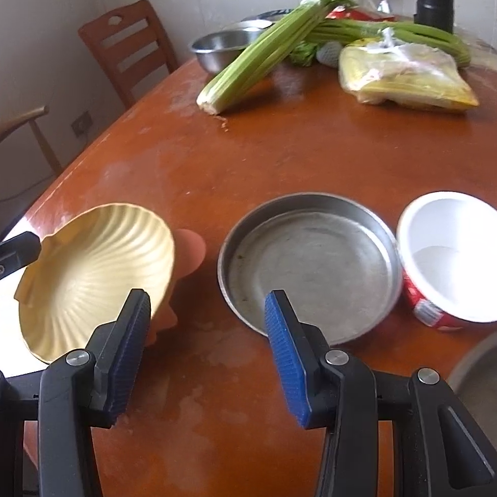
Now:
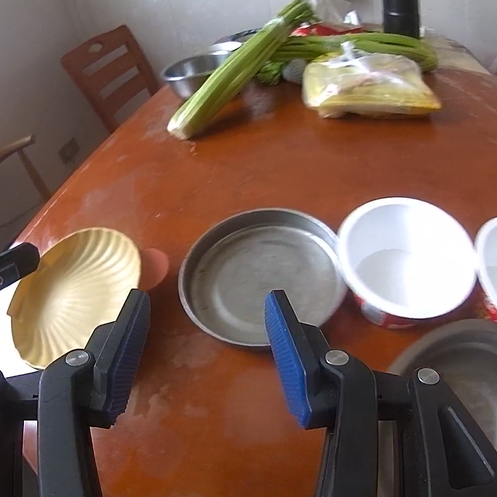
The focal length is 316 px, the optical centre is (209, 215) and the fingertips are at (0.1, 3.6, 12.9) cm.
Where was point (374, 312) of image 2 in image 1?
[429, 312]
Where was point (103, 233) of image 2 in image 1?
[128, 209]
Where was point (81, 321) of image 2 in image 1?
[100, 309]
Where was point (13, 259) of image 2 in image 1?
[14, 248]
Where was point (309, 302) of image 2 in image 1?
[358, 298]
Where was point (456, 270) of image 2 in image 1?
out of view
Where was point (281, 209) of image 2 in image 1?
[325, 194]
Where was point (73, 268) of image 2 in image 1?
[92, 247]
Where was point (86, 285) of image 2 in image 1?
[107, 267]
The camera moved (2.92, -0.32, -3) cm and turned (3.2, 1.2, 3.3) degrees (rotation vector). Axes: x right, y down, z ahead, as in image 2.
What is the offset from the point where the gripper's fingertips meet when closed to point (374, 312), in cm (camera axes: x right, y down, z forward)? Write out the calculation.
In image 1: (429, 312)
Lens distortion: too large to triangulate
Depth by eye ≈ 19.0 cm
Right of the camera ≈ 11.4 cm
Down from the camera ≈ 6.7 cm
From the fingertips = (right, down, depth) - fingertips = (11.4, 6.7, 19.0) - (0.1, 3.6, 12.9) = (11.3, 3.1, 6.1) cm
Is that point where the fingertips would close? no
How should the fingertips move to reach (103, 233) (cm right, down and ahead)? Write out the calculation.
In image 1: (128, 209)
Lens distortion: too large to triangulate
Depth by eye ≈ 30.4 cm
Right of the camera ≈ -10.7 cm
Down from the camera ≈ 1.8 cm
From the fingertips = (right, down, depth) - fingertips = (-10.7, 1.8, 30.4) - (0.1, 3.6, 12.9) = (-10.8, -1.8, 17.5) cm
Is that point where the fingertips would close? no
